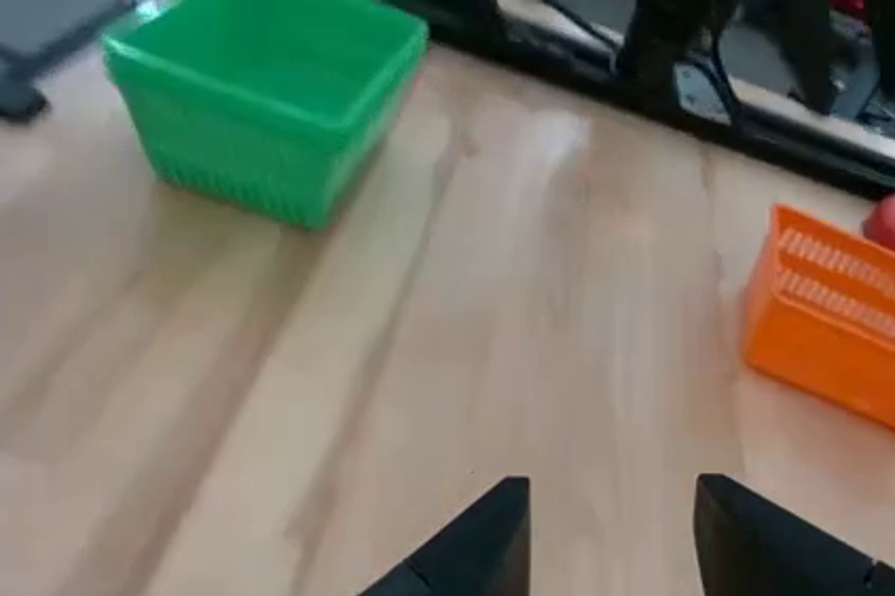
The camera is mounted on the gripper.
Move the jaws to point at the green basket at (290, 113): how far each way, in m? A rough figure will do. 0.12 meters left; 0.06 meters up.
Is the green basket beyond where the jaws end up after a 0.3 meters advance along their pointing direction? Reply YES or NO. NO.
